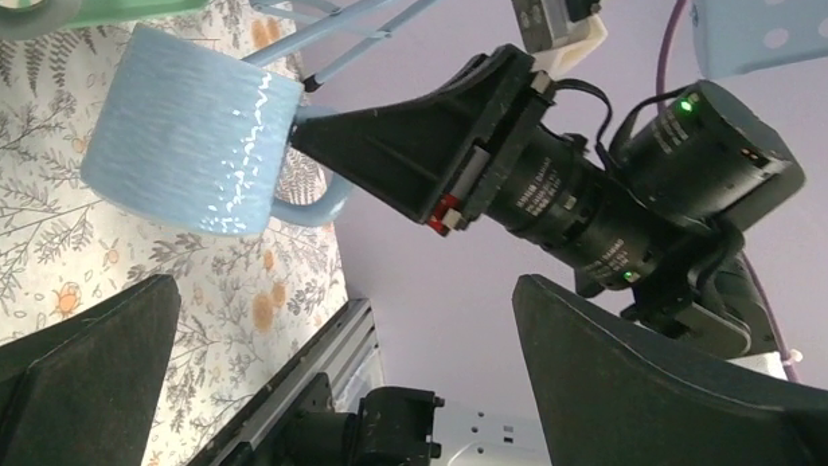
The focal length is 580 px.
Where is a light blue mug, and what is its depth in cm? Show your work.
Pixel: (182, 163)
Edge pixels: (104, 106), (348, 196)
Apparent span = sqrt((348 - 104)^2 + (196 - 106)^2) = 260 px
Physical span: about 12.9 cm
Depth = focal length * physical span / apparent span = 580 * 12.9 / 260 = 28.8 cm
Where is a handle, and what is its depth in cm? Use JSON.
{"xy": [12, 24], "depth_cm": 29.5}
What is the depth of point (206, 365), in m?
0.47
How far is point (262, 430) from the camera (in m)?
0.53
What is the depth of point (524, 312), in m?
0.14
